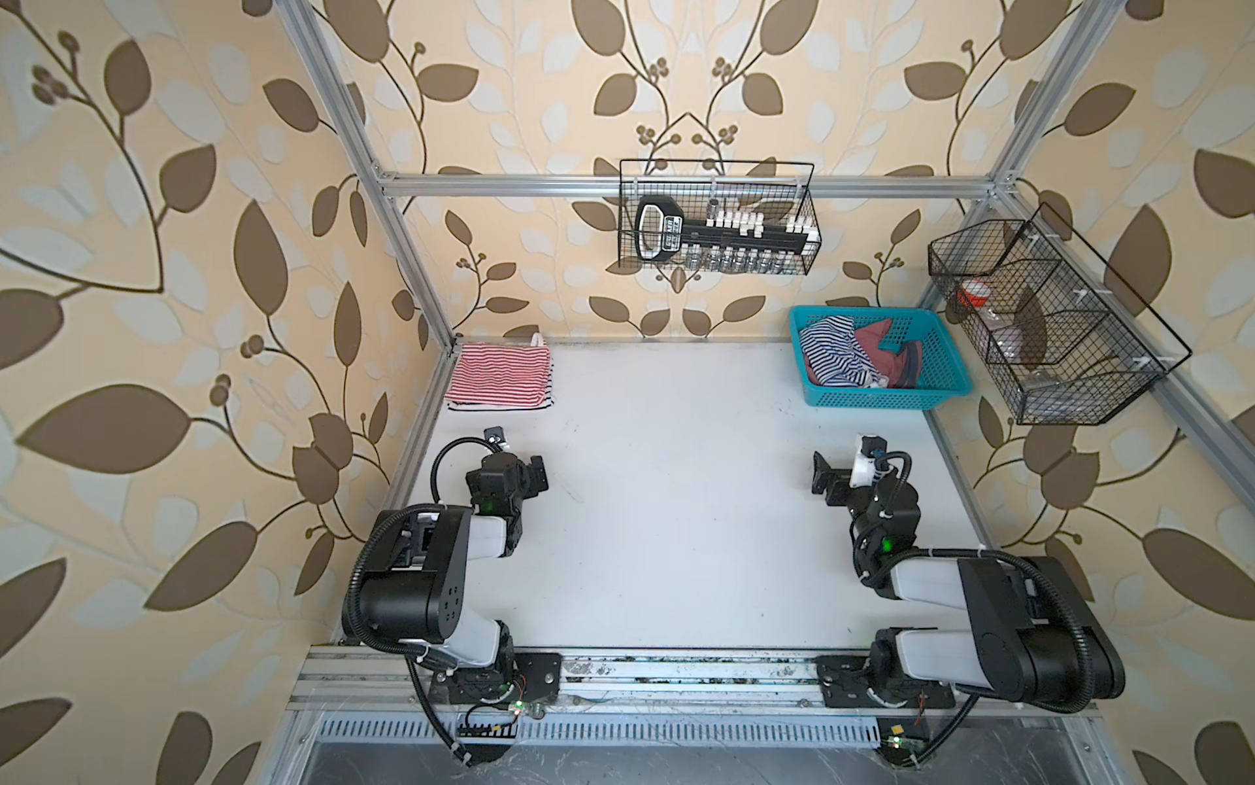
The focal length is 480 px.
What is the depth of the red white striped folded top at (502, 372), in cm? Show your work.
Endpoints: (451, 376), (553, 369)
True size: about 23.3 cm
Size in pixels = sqrt((553 - 451)^2 + (376 - 369)^2) = 102 px
Distance = focal length * true size / size in pixels = 480 * 23.3 / 102 = 109.6 cm
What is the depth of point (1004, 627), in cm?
44.1
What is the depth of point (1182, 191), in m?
0.620
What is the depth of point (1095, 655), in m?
0.426
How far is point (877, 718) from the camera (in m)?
0.725
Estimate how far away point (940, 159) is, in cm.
90.9
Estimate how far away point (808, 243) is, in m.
0.850
